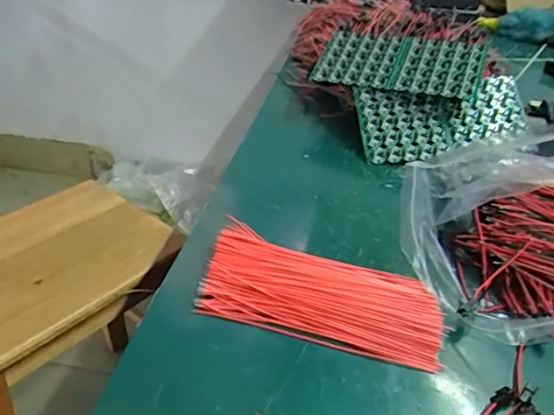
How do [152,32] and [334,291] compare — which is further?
[152,32]

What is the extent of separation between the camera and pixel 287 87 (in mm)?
792

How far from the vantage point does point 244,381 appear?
0.349 meters

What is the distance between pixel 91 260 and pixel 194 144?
0.880 m

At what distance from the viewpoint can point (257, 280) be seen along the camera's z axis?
408mm

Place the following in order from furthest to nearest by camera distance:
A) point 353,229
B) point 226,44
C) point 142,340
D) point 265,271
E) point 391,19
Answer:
point 226,44
point 391,19
point 353,229
point 265,271
point 142,340

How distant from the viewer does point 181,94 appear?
1.564 meters

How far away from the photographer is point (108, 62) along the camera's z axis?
161.2 centimetres

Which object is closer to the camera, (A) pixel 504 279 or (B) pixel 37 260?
(A) pixel 504 279

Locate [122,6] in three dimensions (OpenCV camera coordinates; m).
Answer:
(-0.437, -0.569, 1.517)

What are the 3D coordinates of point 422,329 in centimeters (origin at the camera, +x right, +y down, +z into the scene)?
(10.4, 8.7, 38.2)

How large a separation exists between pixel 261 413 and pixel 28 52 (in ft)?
5.436

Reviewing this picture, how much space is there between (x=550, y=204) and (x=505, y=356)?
0.148 metres

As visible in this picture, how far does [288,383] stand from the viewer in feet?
1.154

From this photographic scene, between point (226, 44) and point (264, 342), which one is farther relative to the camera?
point (226, 44)

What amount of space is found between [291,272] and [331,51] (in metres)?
0.389

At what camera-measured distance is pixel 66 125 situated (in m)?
1.769

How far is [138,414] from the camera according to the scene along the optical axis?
32.2 cm

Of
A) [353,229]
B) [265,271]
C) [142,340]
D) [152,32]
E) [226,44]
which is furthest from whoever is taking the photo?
[152,32]

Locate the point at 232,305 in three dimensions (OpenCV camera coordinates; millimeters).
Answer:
(-33, 73, 396)

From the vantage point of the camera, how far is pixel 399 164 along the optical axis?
1.970 ft

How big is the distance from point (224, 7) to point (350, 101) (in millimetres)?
764

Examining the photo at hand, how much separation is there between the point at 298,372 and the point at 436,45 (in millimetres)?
462
